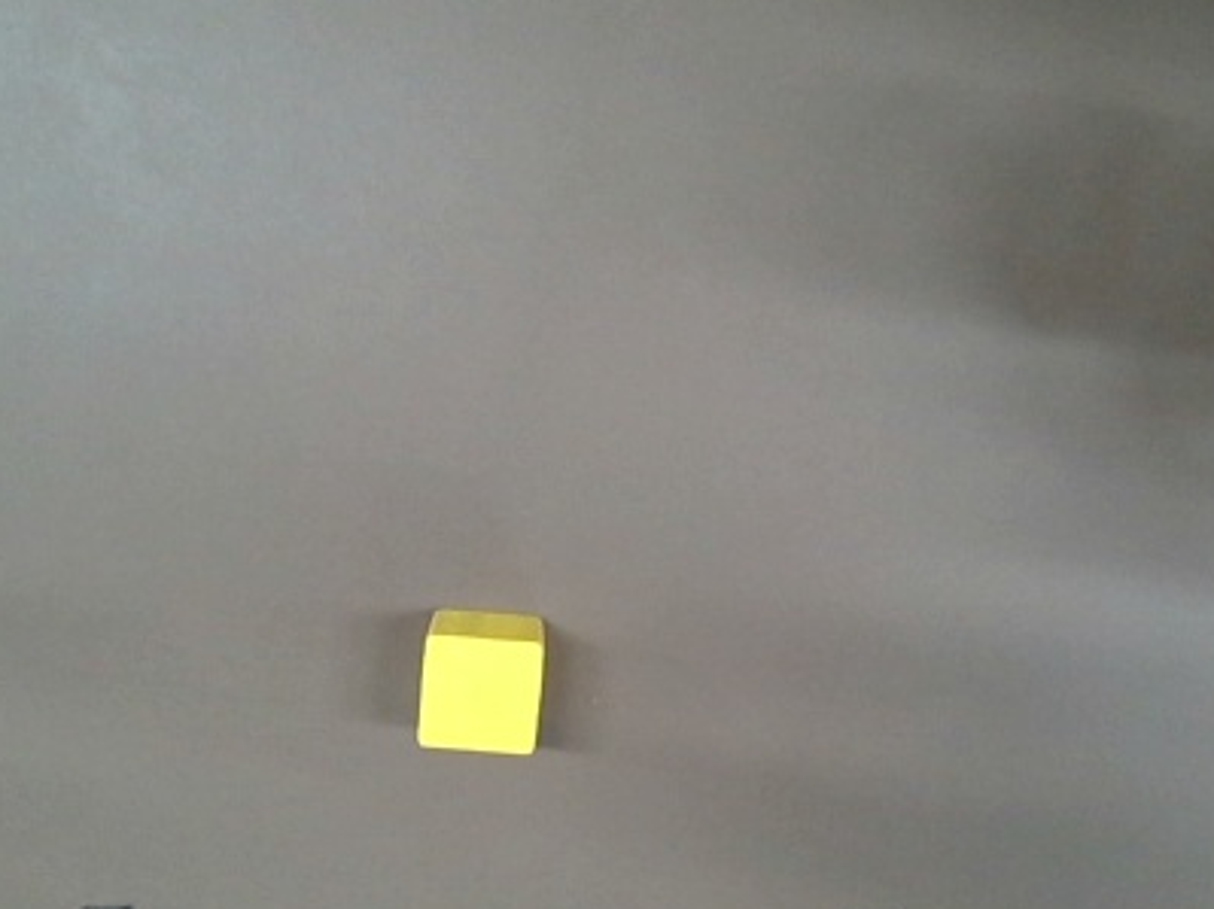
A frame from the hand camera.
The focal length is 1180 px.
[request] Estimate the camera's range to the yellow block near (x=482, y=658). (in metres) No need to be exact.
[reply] It's 0.49 m away.
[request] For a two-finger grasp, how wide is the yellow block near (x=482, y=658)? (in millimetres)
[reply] Just about 48 mm.
